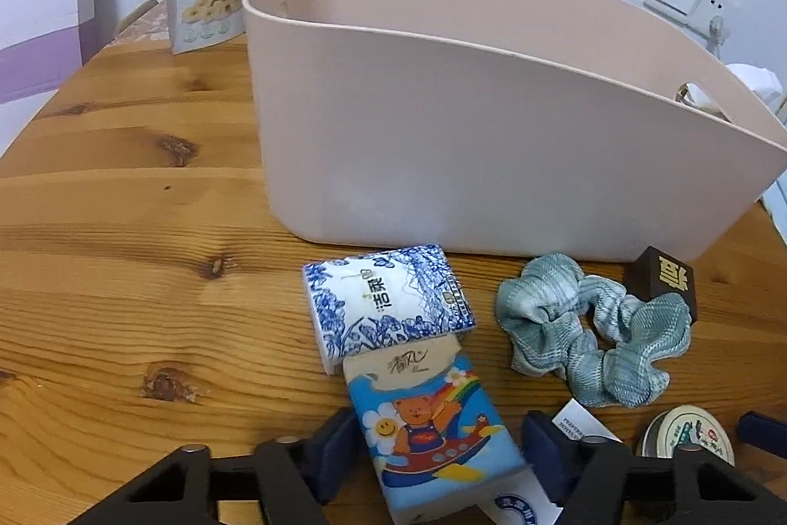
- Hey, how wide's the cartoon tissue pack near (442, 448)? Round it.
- 4 cm
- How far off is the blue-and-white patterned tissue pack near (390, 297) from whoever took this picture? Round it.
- 18 cm
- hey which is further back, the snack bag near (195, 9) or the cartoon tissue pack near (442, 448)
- the snack bag
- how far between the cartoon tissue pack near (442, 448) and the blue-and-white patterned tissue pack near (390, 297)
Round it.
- 7 cm
